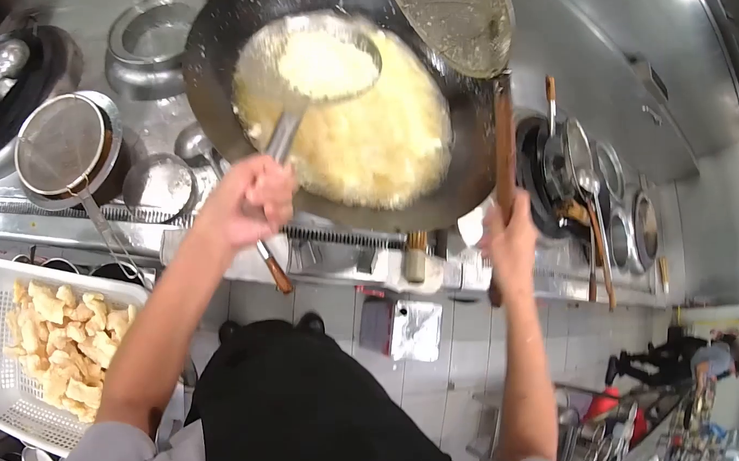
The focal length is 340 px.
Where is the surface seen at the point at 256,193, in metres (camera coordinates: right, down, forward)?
(-0.114, -0.040, 0.326)

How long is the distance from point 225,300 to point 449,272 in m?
1.005

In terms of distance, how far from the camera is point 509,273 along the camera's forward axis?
1.290 feet

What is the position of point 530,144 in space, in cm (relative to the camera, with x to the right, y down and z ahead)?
(57.5, -31.4, 106.2)

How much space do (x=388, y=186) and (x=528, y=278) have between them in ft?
1.196

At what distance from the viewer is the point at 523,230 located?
1.308 ft

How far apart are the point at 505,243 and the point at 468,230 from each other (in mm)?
475

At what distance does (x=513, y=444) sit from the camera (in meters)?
0.355

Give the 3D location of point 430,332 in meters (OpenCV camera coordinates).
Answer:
(0.267, 0.427, 1.366)

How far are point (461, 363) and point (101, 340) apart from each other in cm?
182.8

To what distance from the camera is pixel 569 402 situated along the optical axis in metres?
1.810

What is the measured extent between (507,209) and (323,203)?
339 millimetres

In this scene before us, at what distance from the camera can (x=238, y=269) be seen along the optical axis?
27.01 inches

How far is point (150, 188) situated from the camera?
718mm

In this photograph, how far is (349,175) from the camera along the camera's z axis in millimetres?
656

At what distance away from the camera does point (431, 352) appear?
1.360 metres

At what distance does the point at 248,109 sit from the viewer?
623 millimetres
